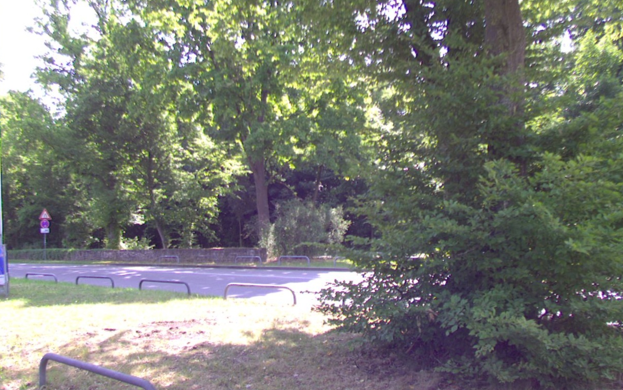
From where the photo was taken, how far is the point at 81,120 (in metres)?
28.3

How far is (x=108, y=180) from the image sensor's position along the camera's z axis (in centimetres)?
3631

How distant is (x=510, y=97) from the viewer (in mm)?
4741

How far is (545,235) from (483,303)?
0.73m

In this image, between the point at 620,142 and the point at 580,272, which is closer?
the point at 580,272

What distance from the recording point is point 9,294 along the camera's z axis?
11342mm

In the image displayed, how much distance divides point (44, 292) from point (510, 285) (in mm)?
11582

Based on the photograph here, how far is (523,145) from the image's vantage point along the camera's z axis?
4.73 metres

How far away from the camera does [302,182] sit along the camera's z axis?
44962 mm

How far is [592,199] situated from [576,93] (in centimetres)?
94

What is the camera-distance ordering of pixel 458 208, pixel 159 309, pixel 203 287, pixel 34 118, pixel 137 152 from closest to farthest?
1. pixel 458 208
2. pixel 159 309
3. pixel 203 287
4. pixel 137 152
5. pixel 34 118

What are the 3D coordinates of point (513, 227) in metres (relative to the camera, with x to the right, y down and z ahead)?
(1.76, 0.28, 4.57)

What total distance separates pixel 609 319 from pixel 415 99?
7.99 feet

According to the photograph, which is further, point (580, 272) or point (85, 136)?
point (85, 136)

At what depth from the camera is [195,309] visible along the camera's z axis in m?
8.65

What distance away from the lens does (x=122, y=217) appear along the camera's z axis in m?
37.1

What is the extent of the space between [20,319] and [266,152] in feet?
68.5

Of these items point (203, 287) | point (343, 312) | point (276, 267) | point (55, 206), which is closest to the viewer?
point (343, 312)

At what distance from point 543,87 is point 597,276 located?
1.53m

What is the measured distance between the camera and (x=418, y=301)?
4781 millimetres

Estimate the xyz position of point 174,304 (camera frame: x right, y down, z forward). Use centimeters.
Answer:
(-268, 207, 976)

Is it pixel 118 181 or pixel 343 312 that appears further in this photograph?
pixel 118 181

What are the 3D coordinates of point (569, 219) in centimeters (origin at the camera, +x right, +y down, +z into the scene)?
(183, 17, 374)
